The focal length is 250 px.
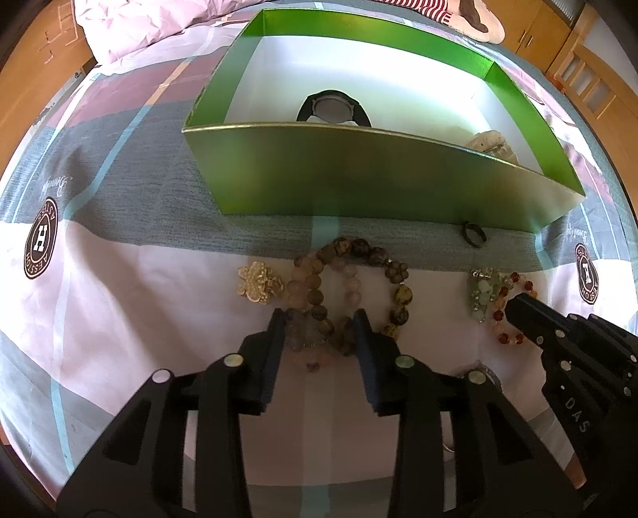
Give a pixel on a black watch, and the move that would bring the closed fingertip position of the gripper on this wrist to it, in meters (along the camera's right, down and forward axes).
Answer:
(335, 107), offset (0.012, -0.144, 0.029)

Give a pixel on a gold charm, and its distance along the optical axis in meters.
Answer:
(257, 283), 0.128 meters

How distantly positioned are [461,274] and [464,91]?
10.04 inches

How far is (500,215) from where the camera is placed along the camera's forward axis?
0.142 meters

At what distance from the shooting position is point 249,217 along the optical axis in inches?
5.65

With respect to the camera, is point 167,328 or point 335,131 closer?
point 335,131

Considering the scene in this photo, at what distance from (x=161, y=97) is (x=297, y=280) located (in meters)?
0.250

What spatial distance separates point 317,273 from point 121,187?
0.170m

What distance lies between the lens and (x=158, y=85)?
0.638ft

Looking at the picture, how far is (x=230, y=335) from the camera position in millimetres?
120

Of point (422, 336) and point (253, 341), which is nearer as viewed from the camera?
point (253, 341)

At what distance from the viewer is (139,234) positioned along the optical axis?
0.132 meters

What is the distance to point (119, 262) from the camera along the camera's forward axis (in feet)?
0.407

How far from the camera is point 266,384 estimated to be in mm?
68

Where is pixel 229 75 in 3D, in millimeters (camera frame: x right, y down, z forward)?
(-55, -110, 114)

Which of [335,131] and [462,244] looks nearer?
[335,131]

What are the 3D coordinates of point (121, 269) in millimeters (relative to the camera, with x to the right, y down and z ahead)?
(-130, 11, 122)

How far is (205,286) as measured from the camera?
0.127m

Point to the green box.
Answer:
(359, 179)

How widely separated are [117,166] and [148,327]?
0.480 ft
